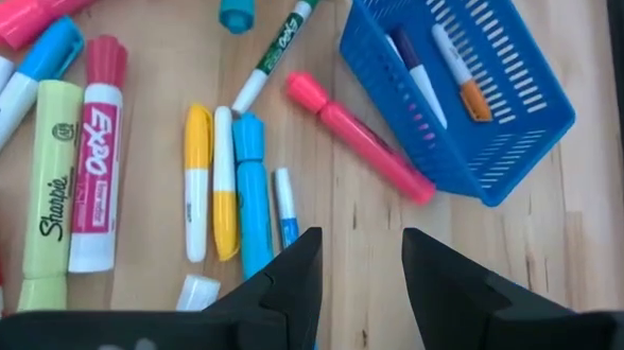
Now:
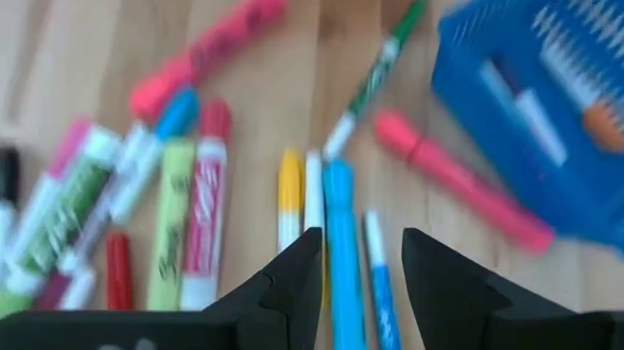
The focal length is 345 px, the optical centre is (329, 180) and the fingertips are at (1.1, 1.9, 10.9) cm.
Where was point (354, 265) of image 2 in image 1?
[265, 218]
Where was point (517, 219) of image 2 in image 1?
[409, 176]
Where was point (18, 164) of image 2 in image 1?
out of view
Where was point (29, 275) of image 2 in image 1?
out of view
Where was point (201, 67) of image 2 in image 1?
out of view
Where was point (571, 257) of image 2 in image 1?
[446, 208]
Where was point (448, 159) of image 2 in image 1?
[354, 121]
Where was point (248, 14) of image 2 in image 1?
out of view
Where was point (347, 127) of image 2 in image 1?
[258, 81]
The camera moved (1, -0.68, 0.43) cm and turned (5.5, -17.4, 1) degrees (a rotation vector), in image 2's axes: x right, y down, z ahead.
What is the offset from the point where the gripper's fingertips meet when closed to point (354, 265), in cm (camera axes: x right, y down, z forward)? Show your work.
Same point in image 1: (265, 218)
Lens distortion: small
Without the rotation = (265, 218) rotated by (-5.5, 17.4, -1) degrees = (372, 252)
Parallax in x = 372 - 354 = 18 px
Pixels from centre = 372 - 329 = 43 px
Depth = (focal length * move right - pixels from centre * move ahead) / parallax = (345 * 1 - 43 * 0.43) / 18 = (345 - 18.49) / 18 = 326.51 / 18 = 18.1 cm
Right of the camera = (x - centre x) * depth / focal length = (354 - 329) * 18.1 / 345 = 1.3 cm
Down from the camera = (y - centre y) * depth / focal length = (265 - 180) * 18.1 / 345 = 4.5 cm
From the fingertips = (right, down, depth) - fingertips = (1.3, 4.5, 18.1) - (1.1, 1.9, 10.9) = (0.2, 2.6, 7.2) cm
Between the fingers? no
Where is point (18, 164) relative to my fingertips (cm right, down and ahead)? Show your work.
Same point in image 1: out of view, so can't triangulate
Estimated depth: about 19.8 cm
Right of the camera: about -18.1 cm
Down from the camera: about -0.9 cm
From the fingertips = (right, down, depth) - fingertips = (-18.1, -0.9, 19.8) - (1.1, 1.9, 10.9) = (-19.2, -2.8, 8.9) cm
Between the fingers? no
